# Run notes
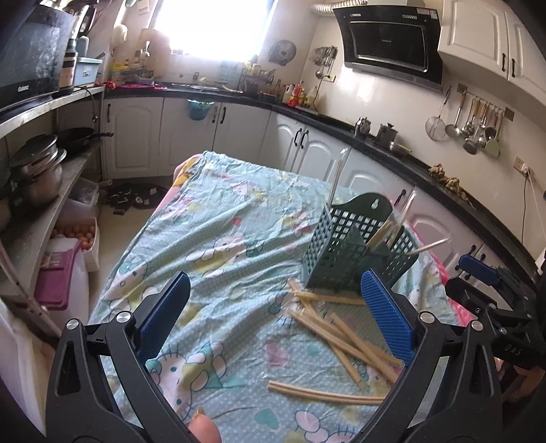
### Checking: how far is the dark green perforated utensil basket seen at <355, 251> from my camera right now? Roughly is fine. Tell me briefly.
0.29 m from the camera.

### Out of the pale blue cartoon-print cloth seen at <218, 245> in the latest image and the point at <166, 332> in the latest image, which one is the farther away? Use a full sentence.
The pale blue cartoon-print cloth seen at <218, 245> in the latest image is further.

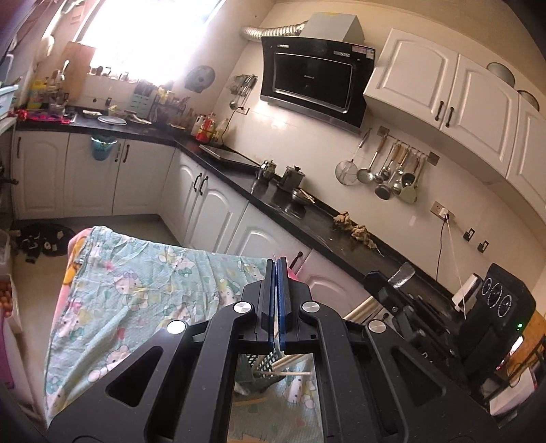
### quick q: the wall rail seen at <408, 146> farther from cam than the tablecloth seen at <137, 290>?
yes

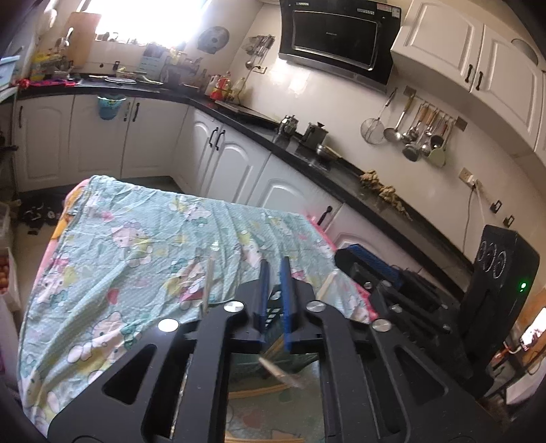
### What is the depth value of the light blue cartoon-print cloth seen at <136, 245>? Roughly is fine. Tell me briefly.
It's about 0.35 m away.

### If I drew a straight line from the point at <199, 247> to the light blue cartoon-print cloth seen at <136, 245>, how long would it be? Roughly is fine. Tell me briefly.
I get 0.14 m.

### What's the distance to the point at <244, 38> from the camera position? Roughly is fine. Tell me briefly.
1.51 m from the camera.

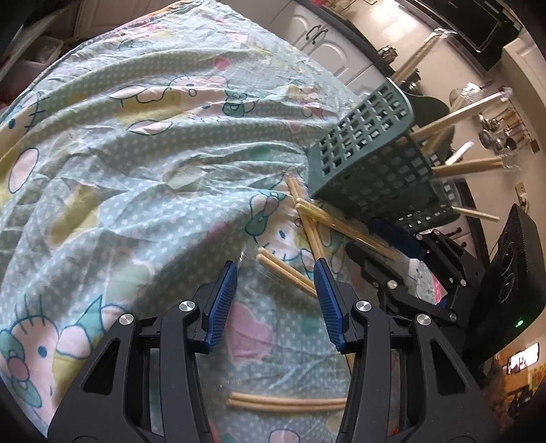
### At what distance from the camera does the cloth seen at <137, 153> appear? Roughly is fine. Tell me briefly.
Roughly 0.11 m from the viewpoint.

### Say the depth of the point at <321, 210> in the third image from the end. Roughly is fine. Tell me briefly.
Roughly 1.33 m.

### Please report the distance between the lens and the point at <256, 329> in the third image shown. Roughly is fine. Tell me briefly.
Approximately 0.07 m.

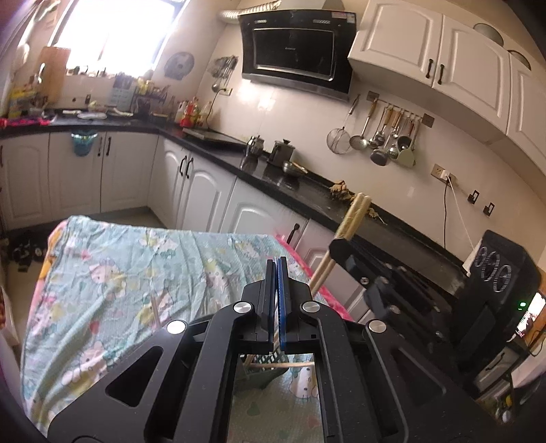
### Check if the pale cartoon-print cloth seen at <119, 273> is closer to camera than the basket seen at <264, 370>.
no

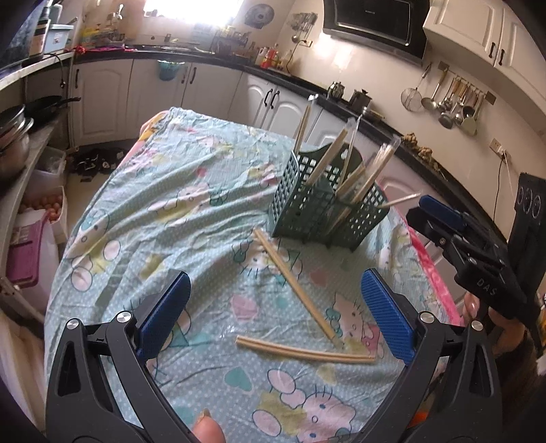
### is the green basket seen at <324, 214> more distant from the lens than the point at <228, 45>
no

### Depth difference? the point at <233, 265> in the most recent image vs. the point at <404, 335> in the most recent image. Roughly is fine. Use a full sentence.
The point at <233, 265> in the most recent image is farther by 0.20 m.

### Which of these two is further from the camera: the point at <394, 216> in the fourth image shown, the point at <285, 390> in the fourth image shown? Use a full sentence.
The more distant is the point at <394, 216> in the fourth image shown.

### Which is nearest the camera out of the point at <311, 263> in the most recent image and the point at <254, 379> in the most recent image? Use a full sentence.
Pretty sure it's the point at <254, 379> in the most recent image.

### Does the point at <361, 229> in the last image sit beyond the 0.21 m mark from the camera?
yes

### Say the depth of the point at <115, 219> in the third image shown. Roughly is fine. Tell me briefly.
0.37 m or so.

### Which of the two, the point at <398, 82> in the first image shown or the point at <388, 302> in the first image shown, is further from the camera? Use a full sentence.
The point at <398, 82> in the first image shown lies farther out.

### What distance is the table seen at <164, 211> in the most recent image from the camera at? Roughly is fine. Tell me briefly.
0.28 m or so.

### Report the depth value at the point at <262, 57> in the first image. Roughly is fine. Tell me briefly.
It's 1.62 m away.

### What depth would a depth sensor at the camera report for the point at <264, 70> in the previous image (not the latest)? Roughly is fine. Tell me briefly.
The depth is 1.26 m.

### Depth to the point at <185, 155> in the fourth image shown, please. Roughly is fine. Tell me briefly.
Maybe 0.13 m.

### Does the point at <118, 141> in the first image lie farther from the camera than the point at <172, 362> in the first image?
yes

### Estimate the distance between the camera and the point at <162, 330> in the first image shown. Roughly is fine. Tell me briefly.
That's 0.07 m.

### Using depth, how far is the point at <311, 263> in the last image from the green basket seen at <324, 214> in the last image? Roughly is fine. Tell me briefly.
About 0.08 m apart.

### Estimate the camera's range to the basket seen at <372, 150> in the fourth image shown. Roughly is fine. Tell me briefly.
It's 0.14 m away.

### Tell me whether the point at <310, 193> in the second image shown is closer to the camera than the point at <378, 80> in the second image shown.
no

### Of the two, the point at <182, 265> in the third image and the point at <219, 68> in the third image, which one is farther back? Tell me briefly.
The point at <219, 68> in the third image is deeper.

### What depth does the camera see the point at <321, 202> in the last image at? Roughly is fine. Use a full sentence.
The camera is 0.29 m from the point at <321, 202> in the last image.

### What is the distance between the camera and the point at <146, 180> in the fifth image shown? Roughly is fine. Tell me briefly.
It's 1.36 m away.

